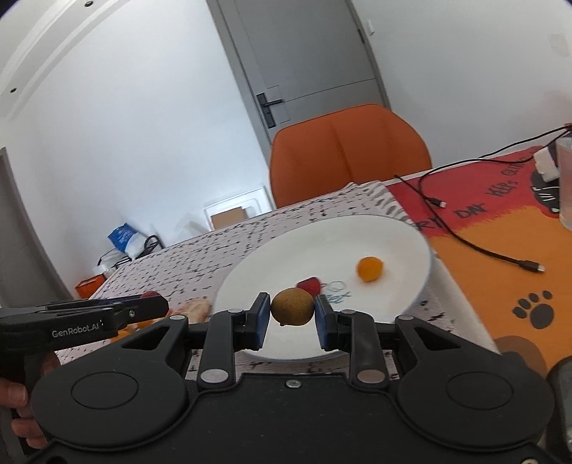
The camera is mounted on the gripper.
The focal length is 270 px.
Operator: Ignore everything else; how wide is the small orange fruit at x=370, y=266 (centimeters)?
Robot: 2.5cm
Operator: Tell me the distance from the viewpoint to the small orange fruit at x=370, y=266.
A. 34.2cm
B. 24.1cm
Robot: B
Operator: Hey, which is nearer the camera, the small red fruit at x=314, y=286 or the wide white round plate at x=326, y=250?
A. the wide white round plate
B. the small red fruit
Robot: B
